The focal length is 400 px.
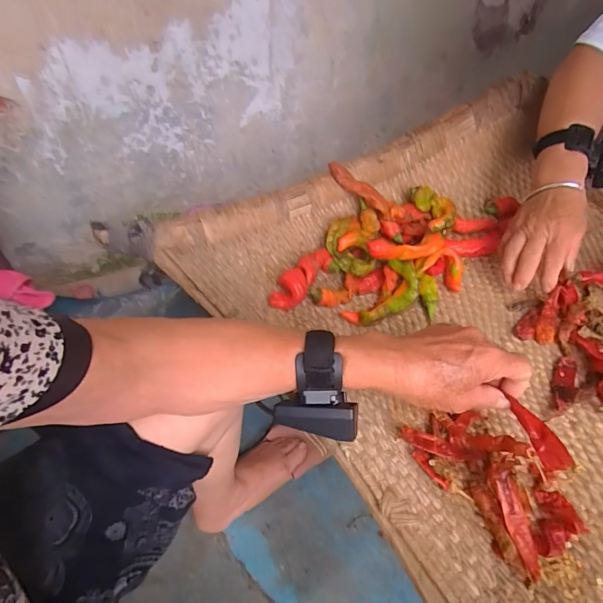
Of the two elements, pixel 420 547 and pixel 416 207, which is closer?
pixel 420 547

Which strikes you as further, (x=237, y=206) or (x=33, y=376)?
(x=237, y=206)

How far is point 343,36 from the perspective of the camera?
0.85 meters

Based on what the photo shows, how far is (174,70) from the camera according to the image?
744 mm

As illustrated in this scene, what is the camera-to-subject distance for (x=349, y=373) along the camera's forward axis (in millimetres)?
302

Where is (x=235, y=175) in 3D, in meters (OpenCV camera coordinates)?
(-0.156, -0.301, 0.943)

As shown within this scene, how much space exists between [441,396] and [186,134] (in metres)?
0.76

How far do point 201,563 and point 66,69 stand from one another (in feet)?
2.76

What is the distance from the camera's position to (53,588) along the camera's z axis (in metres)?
0.32

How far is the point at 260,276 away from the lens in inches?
19.27

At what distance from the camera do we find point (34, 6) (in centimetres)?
60.9

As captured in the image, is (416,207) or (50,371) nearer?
(50,371)

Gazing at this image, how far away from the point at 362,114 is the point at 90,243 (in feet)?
2.39

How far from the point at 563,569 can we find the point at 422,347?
19.8cm

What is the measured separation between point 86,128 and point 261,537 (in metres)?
0.79

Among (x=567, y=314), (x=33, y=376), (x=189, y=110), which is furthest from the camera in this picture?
(x=189, y=110)

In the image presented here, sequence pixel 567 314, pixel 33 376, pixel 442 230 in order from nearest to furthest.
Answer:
pixel 33 376
pixel 567 314
pixel 442 230

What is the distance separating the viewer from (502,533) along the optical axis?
308 millimetres

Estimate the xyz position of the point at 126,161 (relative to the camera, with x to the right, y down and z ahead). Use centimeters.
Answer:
(-35.5, -28.4, 80.1)

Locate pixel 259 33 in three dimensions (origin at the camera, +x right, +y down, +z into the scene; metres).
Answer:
(-0.080, -0.511, 0.755)

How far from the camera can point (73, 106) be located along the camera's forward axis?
2.276 ft

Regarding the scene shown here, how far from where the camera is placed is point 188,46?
73.3 cm

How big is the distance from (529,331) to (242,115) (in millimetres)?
722
